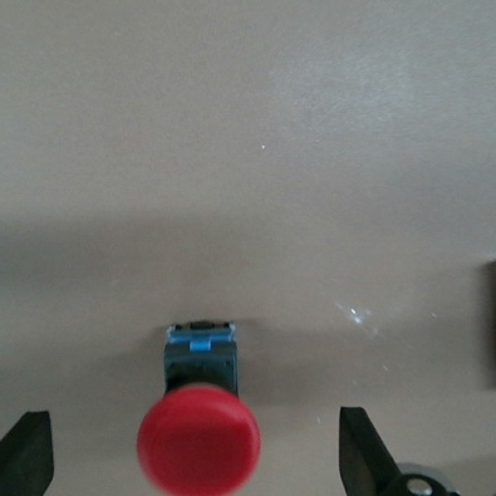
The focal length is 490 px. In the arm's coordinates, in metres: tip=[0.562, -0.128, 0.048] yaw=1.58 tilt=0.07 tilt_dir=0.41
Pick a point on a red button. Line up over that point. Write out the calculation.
Red button: at (197, 442)
Going straight down, the gripper lands at: (198, 420)
Offset right in the image ≈ 0.001 m
Offset up in the image ≈ 0.001 m
Image right, in the arm's axes = (cos(yaw), sin(yaw)) = (cos(1.58), sin(1.58)) = (-0.009, 1.000)
Image up, in the arm's axes = (-sin(yaw), cos(yaw)) = (-1.000, -0.009)
Move = offset right * image right + offset up * image up = 0.001 * (-0.009, 1.000) + 0.001 * (-1.000, -0.009) = (-0.001, 0.001) m
Goal = tip + move = (0.562, -0.128) + (-0.001, 0.001) = (0.561, -0.127) m
Distance to move = sqrt((-0.001)^2 + 0.001^2) = 0.001 m
Already lined up (within 0.02 m)? 0.001 < 0.02, so yes
